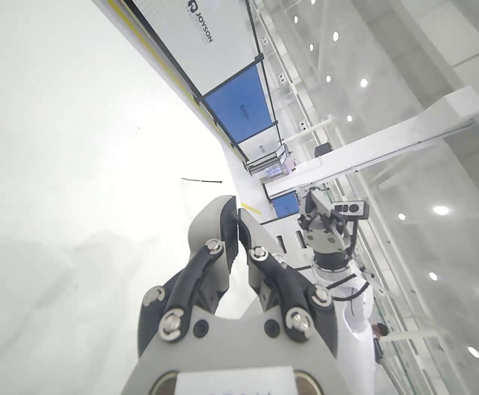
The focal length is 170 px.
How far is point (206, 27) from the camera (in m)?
1.63
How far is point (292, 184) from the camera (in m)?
3.29
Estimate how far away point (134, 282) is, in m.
0.18
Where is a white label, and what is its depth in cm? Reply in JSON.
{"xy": [258, 380], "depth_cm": 4.6}
